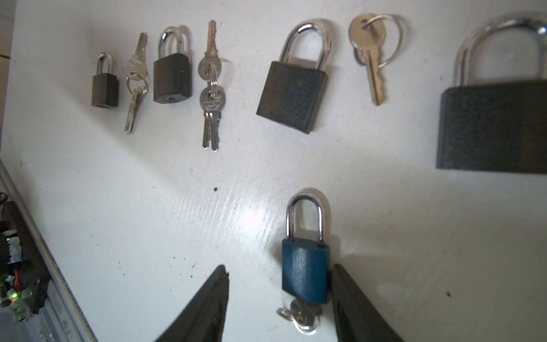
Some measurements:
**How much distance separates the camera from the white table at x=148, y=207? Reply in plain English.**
Close to 16.8 centimetres.

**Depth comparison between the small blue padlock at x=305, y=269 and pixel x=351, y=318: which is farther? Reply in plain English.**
Probably the small blue padlock at x=305, y=269.

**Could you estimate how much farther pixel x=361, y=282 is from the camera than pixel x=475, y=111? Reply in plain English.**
Pixel x=361, y=282 sits 2.3 centimetres further back.

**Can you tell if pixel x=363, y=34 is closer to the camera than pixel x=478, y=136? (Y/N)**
N

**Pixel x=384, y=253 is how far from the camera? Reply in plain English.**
8.7 centimetres from the camera.

